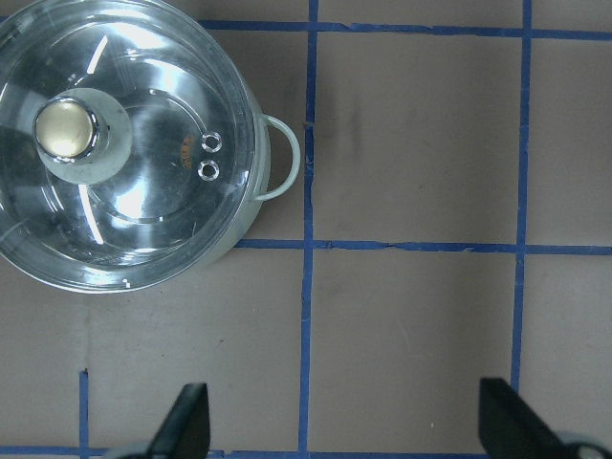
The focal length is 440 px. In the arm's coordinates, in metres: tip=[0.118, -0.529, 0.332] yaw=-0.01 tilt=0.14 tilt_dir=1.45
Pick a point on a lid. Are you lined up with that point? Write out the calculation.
Lid: at (144, 191)
Where the gripper would land: (315, 291)
Gap right in the image ≈ -0.155 m
Gap up in the image ≈ 0.103 m
Image right, in the arm's axes = (cos(yaw), sin(yaw)) = (cos(-0.01), sin(-0.01)) = (1.000, -0.010)
Image up, in the arm's axes = (-sin(yaw), cos(yaw)) = (0.010, 1.000)
Move = gap right · image right + gap up · image up = -0.155 · (1.000, -0.010) + 0.103 · (0.010, 1.000) = (-0.154, 0.105) m
Goal = tip + move = (0.118, -0.529) + (-0.154, 0.105) = (-0.036, -0.424) m
Distance to move = √((-0.154)² + 0.105²) = 0.186 m
Lined up (within 0.02 m)? 0.186 ≥ 0.02, so no
